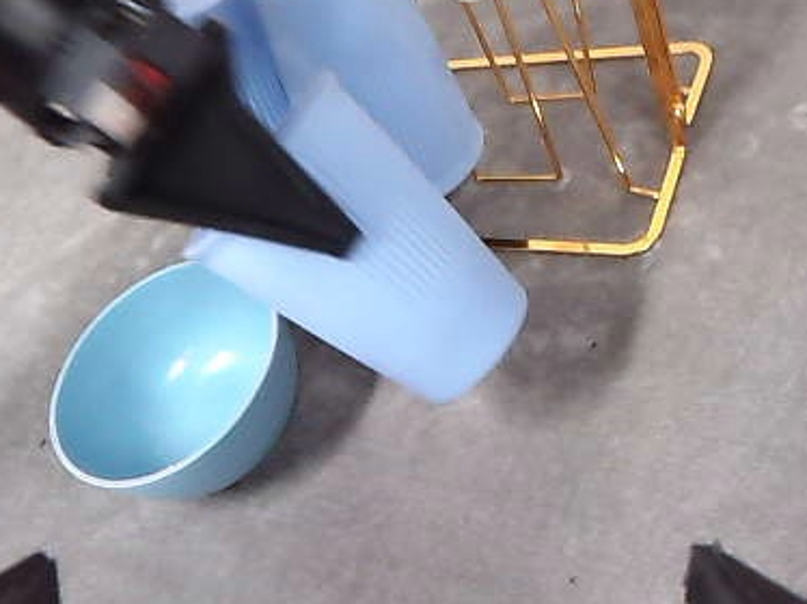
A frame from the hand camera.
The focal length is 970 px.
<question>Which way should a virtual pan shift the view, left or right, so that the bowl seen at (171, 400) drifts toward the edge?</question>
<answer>right</answer>
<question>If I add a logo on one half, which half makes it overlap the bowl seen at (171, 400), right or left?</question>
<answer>left</answer>
